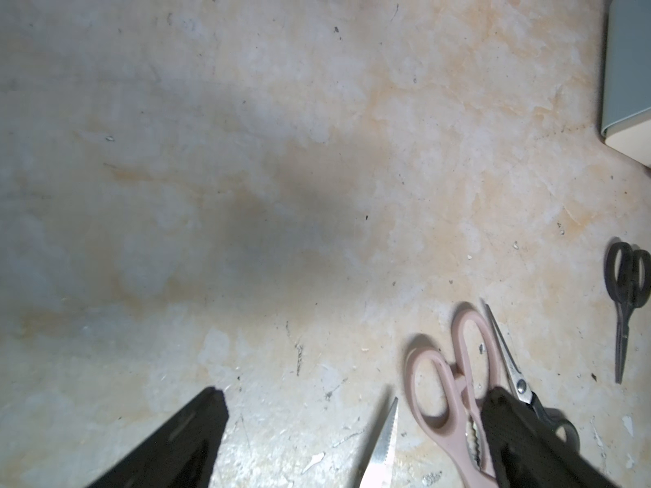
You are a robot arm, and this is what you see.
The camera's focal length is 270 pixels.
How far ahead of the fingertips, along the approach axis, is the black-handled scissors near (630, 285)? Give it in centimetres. 14.4 centimetres
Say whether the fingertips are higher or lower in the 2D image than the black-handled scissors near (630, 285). Lower
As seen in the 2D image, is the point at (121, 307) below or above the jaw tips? Above
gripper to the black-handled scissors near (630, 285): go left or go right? Right
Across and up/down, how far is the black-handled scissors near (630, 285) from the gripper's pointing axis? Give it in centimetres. Right by 24.6 centimetres; down by 5.7 centimetres
